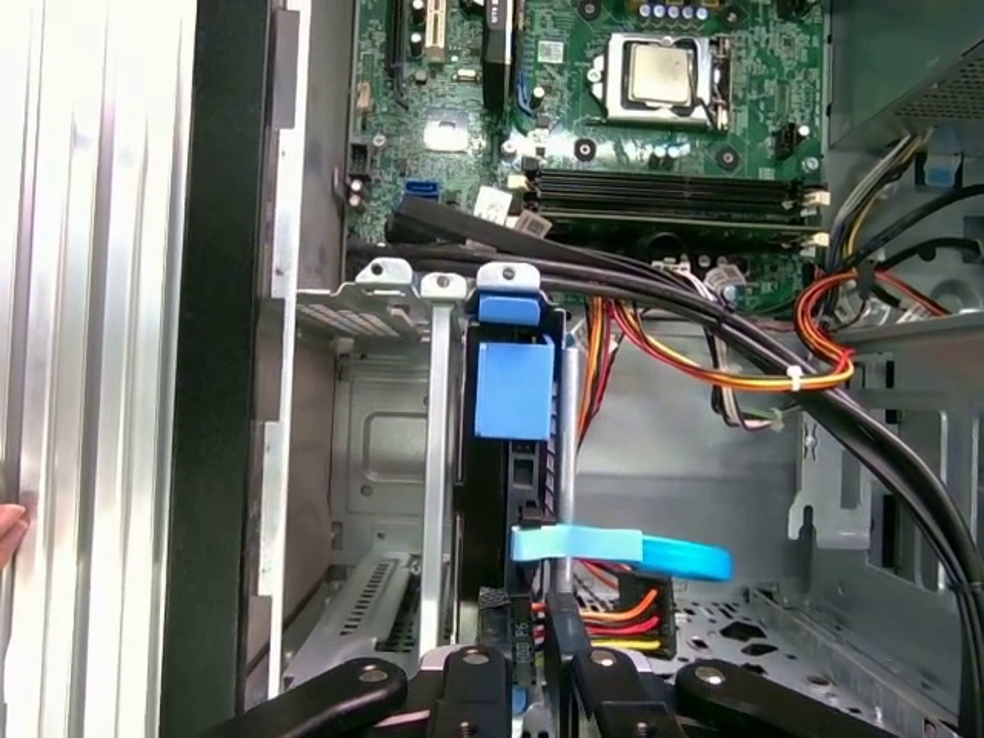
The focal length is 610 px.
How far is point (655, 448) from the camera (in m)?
0.326
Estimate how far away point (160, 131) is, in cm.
32.6
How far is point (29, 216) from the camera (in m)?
0.322
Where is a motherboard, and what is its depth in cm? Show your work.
Pixel: (615, 109)
Opposite edges: (349, 154), (821, 154)
Size in pixels = 821 − 349 = 472 px
True size ≈ 24.6 cm
Depth = focal length × true size / size in pixels = 610 × 24.6 / 472 = 31.8 cm
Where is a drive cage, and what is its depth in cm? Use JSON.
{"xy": [440, 462], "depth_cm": 16.9}
